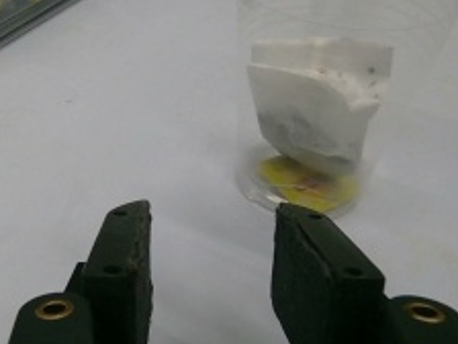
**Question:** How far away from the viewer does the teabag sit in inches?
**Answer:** 5 in.

